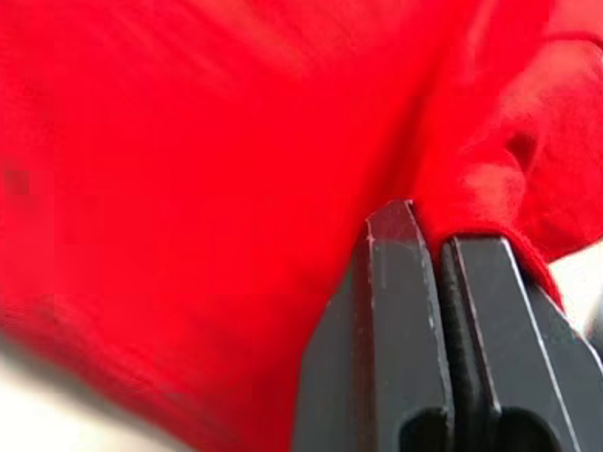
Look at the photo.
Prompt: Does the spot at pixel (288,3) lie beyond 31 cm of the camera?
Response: Nope

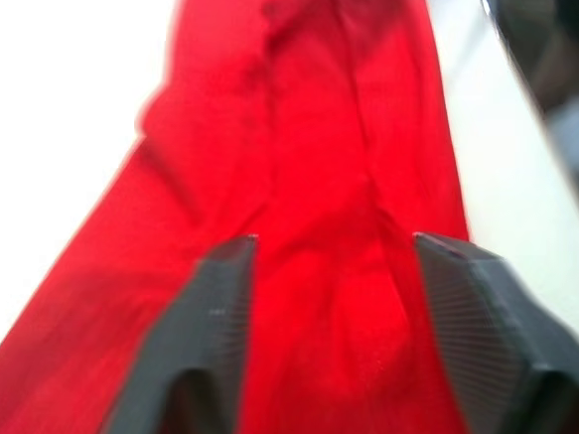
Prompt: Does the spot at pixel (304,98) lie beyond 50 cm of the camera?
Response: Nope

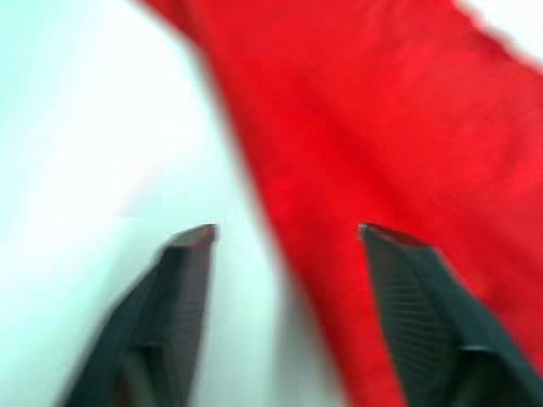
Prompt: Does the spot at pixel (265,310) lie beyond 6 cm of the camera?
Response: Yep

